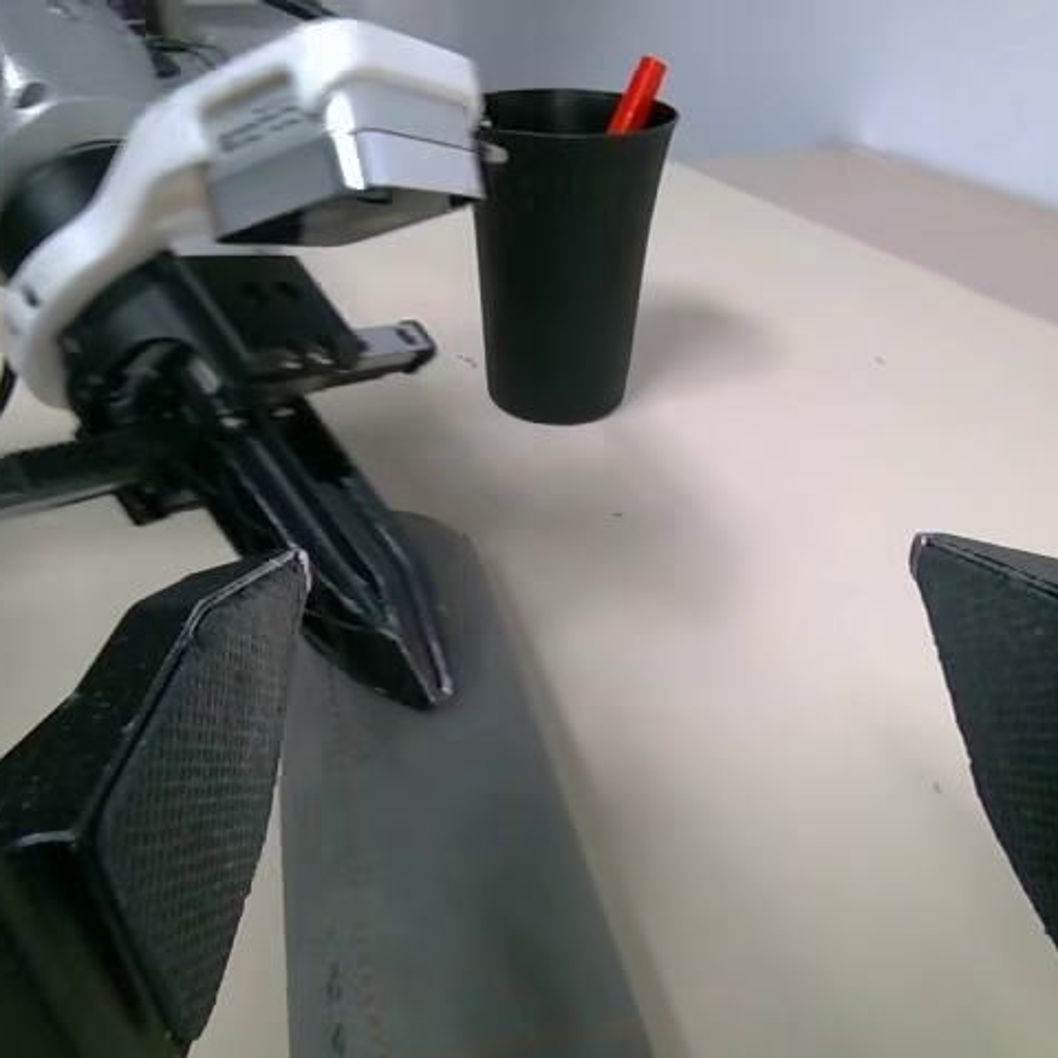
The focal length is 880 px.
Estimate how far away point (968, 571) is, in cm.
9.1
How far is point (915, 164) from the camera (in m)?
0.73
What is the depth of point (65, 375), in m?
0.20
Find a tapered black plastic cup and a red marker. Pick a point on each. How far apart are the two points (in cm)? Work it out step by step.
Tapered black plastic cup: pixel (541, 270), depth ≈ 31.9 cm
Red marker: pixel (633, 109), depth ≈ 33.6 cm
Gap in the image plane ≈ 7.6 cm
Depth gap = 33.6 - 31.9 = 1.7 cm
Distance = sqrt(gap in the image plane^2 + depth gap^2) = sqrt(7.6^2 + 1.7^2) = 7.8 cm
